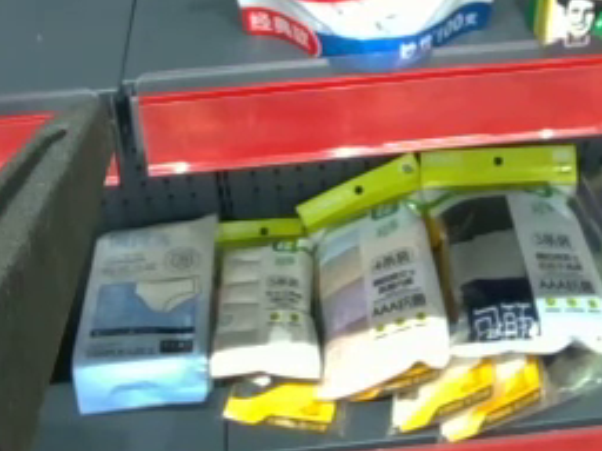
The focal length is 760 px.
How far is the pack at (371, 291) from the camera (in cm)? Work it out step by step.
True size: about 21.4 cm
Edge pixels: (351, 182), (387, 378)
Size in the image = sqrt((387 - 351)^2 + (378 - 182)^2) = 199 px
Depth = focal length * true size / size in the image = 760 * 21.4 / 199 = 81.7 cm
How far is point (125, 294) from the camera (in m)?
0.79
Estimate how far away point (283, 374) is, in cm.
79.5
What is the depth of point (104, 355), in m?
0.75
